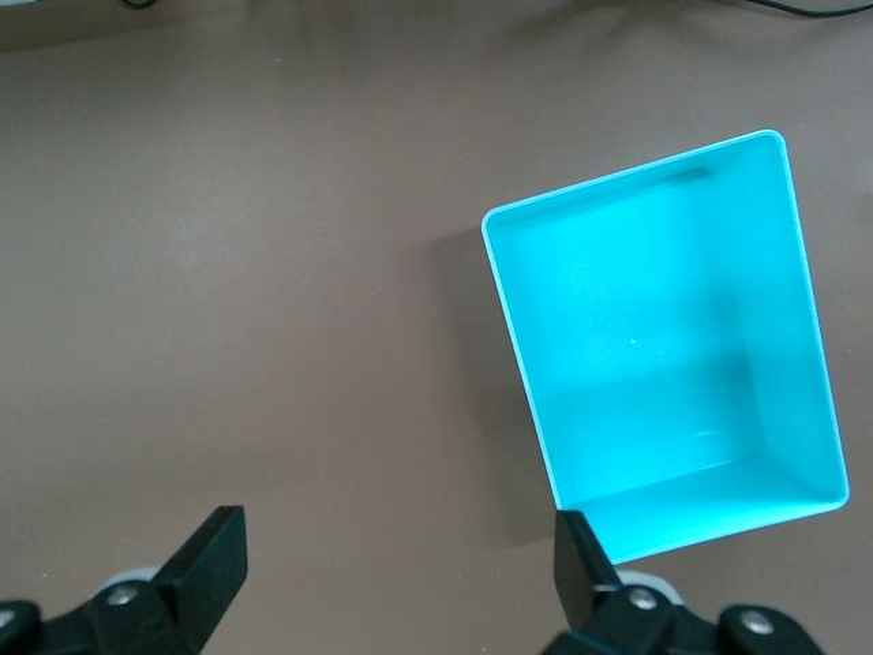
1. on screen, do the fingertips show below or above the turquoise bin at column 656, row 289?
In the shot, the fingertips are below the turquoise bin at column 656, row 289.
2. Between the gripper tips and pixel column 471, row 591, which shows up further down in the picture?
Pixel column 471, row 591 is further down in the picture.
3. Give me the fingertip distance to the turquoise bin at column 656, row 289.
43.1 centimeters in a straight line.
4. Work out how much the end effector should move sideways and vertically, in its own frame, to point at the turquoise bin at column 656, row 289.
It's 22.8 centimeters to the right and 5.7 centimeters up.
